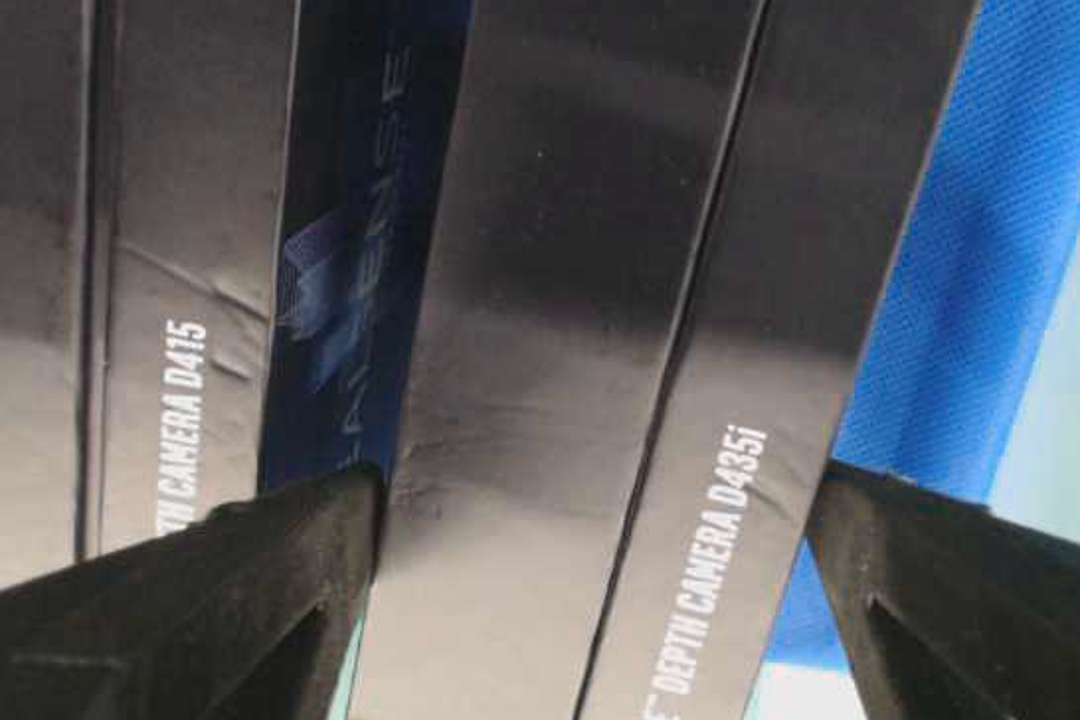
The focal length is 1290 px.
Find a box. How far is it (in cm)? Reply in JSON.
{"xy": [863, 34], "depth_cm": 12.6}
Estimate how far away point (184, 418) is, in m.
0.165
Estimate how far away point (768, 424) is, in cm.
14.4
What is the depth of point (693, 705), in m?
0.162
